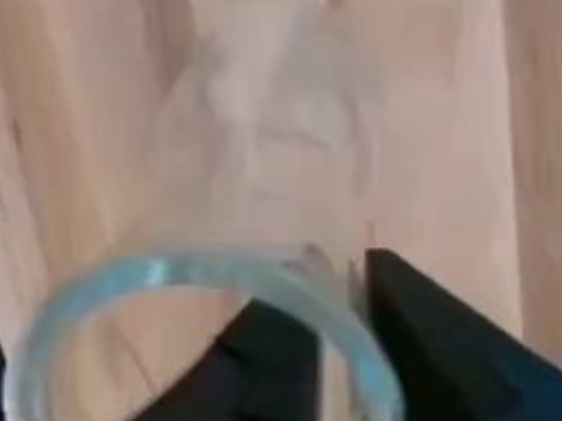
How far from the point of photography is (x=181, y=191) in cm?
22.7

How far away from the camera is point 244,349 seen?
0.240 feet

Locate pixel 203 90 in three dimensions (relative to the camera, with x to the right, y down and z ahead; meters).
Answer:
(-0.024, -0.037, 0.214)

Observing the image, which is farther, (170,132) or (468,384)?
(170,132)

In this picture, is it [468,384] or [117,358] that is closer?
[468,384]

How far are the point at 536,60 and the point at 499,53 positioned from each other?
11 mm

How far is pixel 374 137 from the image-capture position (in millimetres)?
217

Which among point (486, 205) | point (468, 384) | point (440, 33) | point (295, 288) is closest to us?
point (468, 384)

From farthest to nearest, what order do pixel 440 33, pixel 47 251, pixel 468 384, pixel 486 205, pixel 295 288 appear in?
1. pixel 47 251
2. pixel 486 205
3. pixel 440 33
4. pixel 295 288
5. pixel 468 384

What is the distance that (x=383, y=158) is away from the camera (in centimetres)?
22.0

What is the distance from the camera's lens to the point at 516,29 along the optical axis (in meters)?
0.20

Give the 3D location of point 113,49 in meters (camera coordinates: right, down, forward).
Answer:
(-0.051, -0.049, 0.213)

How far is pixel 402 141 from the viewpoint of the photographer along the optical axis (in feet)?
0.71

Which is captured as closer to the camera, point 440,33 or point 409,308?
point 409,308

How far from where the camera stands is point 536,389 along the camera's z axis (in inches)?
2.57

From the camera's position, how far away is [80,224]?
0.24 m

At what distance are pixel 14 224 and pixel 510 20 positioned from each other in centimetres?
17.2

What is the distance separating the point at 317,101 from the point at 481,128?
5.0 centimetres

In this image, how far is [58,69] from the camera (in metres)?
0.22

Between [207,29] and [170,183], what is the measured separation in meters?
0.05

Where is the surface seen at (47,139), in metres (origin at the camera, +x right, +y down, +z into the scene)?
(-0.076, -0.023, 0.228)

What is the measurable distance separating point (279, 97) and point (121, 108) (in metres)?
0.05
